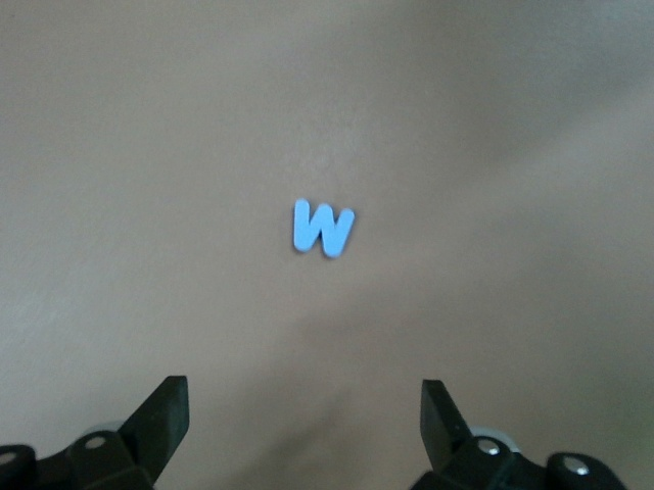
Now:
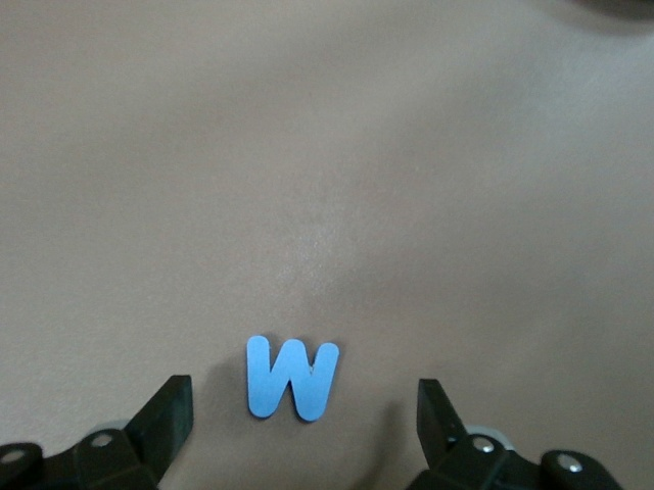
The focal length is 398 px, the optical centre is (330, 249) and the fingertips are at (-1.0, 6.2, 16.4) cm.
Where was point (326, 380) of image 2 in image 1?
[344, 233]
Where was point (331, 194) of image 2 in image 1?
[360, 107]
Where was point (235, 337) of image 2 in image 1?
[286, 199]
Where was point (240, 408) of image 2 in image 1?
[287, 246]
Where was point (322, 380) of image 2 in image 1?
[342, 233]
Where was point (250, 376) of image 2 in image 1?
[296, 224]
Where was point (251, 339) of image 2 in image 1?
[298, 201]
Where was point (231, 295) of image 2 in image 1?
[284, 172]
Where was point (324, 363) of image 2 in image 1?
[344, 222]
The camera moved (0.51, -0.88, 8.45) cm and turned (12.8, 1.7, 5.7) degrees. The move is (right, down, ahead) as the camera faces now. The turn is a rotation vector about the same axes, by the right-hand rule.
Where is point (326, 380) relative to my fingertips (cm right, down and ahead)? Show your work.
Same point in image 1: (344, 233)
Lens distortion: small
With the camera's turn undone = (344, 233) rotated by (-12.8, -1.7, -5.7) degrees = (335, 322)
Shift in y = 322 - 380 = -58 px
Pixels from centre = 322 - 249 = 73 px
Depth = (focal length * move down - pixels from centre * move ahead) / shift = (398 * (-0.88) - 73 * 8.45) / (-58) = (-350.24 - 616.85) / (-58) = -967.09 / (-58) = 16.7 cm
Right of the camera = (x - centre x) * depth / focal length = (326 - 330) * 16.7 / 398 = -0.2 cm
Down from the camera = (y - centre y) * depth / focal length = (380 - 249) * 16.7 / 398 = 5.5 cm
From the fingertips = (right, down, depth) - fingertips = (-0.2, 5.5, 16.7) - (-1.0, 6.2, 16.4) = (0.8, -0.7, 0.3) cm
Is that point where the fingertips would close? yes
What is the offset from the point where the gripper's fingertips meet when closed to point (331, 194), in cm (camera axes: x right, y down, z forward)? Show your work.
Same point in image 1: (360, 107)
Lens distortion: small
With the camera's turn undone = (360, 107) rotated by (-12.8, -1.7, -5.7) degrees = (338, 200)
Shift in x = 338 - 331 = 7 px, too small to triangulate
Depth by eye: about 19.4 cm
Right of the camera = (x - centre x) * depth / focal length = (331 - 330) * 19.4 / 398 = 0.0 cm
Down from the camera = (y - centre y) * depth / focal length = (194 - 249) * 19.4 / 398 = -2.7 cm
From the fingertips = (right, down, depth) - fingertips = (0.0, -2.7, 19.4) - (-1.0, 6.2, 16.4) = (1.0, -8.9, 3.0) cm
Is that point where the fingertips would close? no
